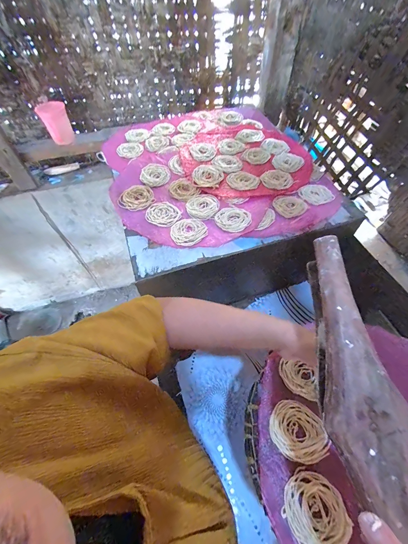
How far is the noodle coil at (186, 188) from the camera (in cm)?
60.0
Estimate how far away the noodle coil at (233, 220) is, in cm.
53.7
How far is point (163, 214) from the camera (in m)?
0.547
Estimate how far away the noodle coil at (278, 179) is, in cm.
60.2
